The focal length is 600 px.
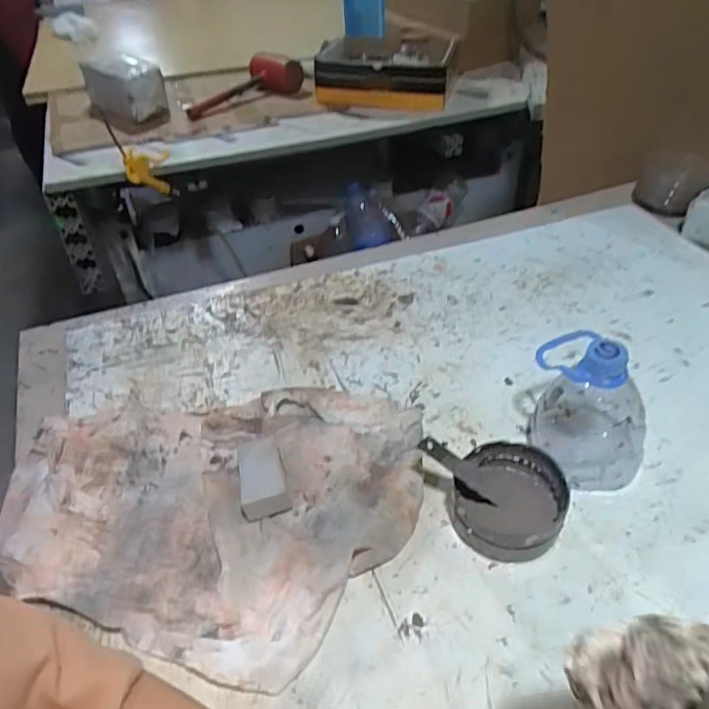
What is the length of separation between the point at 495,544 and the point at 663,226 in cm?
63.1

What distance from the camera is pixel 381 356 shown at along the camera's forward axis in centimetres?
67.7

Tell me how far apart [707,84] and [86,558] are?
1.101 meters

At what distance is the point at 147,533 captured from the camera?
0.507 metres

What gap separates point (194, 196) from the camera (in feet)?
5.447

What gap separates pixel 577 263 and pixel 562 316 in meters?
0.118

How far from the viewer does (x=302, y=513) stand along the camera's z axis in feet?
1.647

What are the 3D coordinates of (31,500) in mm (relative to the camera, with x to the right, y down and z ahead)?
(-281, 127, 520)

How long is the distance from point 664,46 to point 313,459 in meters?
0.806

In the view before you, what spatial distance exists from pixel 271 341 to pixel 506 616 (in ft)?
1.311

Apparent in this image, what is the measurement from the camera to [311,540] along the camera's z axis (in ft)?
1.567

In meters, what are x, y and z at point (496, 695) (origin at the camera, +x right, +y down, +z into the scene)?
(0.096, 0.230, 0.403)

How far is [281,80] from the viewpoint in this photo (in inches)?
63.29

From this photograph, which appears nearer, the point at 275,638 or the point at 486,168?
the point at 275,638

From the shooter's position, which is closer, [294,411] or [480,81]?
[294,411]

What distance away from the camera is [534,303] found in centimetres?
73.0

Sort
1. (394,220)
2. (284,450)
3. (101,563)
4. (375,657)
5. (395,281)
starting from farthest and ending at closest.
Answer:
1. (394,220)
2. (395,281)
3. (284,450)
4. (101,563)
5. (375,657)

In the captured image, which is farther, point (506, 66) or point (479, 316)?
point (506, 66)

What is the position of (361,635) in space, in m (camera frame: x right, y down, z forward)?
(0.005, 0.204, 0.434)

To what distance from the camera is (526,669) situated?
41.6 centimetres

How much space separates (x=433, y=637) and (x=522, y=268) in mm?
512

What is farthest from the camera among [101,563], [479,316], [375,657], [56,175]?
[56,175]

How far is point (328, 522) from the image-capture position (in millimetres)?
483
